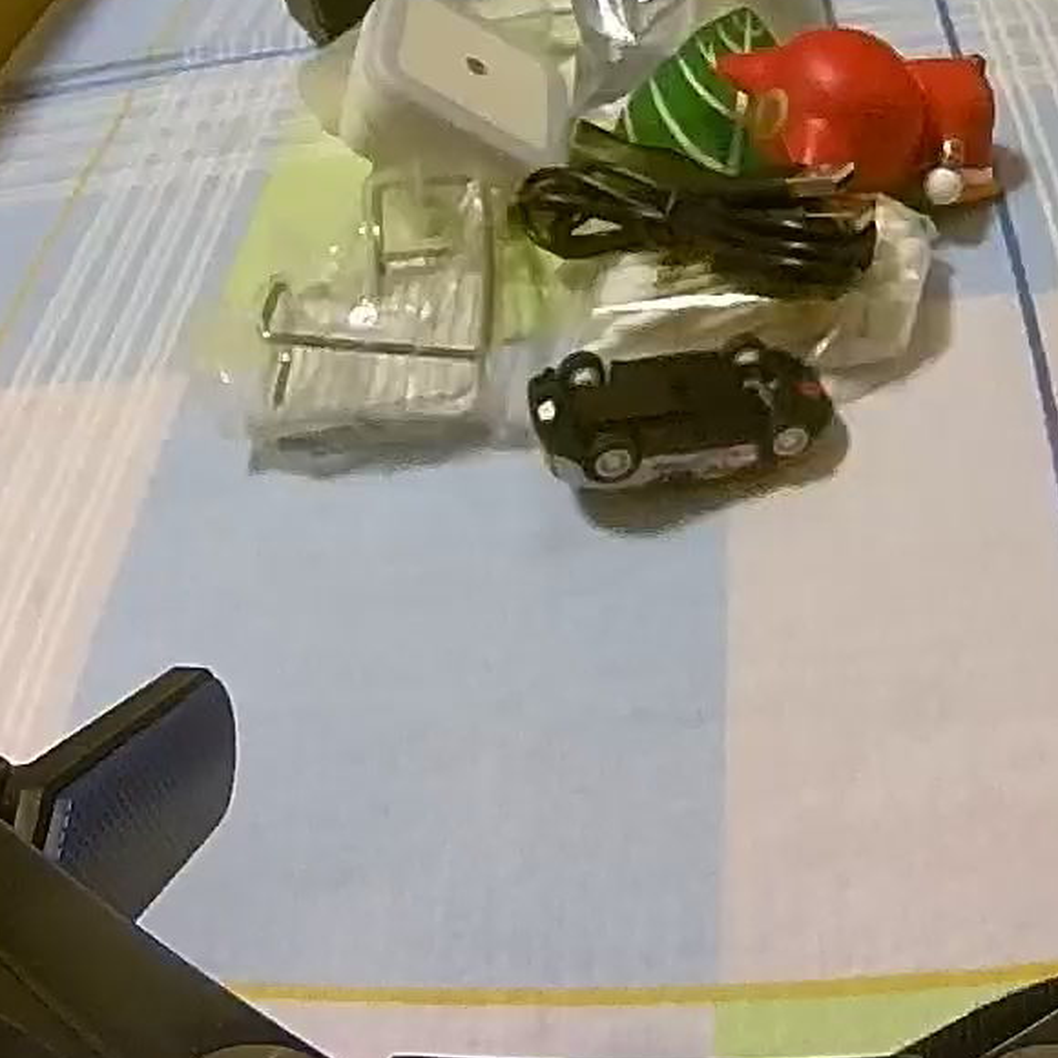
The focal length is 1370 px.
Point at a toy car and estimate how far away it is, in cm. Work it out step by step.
Position in the image: (681, 413)
Endpoints: (534, 427), (832, 404)
Apparent size = sqrt((832 - 534)**2 + (427 - 404)**2) = 299 px
Real size ~ 6.8 cm
Depth = focal length * real size / apparent size = 1370 * 6.8 / 299 = 31.2 cm
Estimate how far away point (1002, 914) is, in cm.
22.3
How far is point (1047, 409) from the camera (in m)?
0.311
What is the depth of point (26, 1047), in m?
0.055
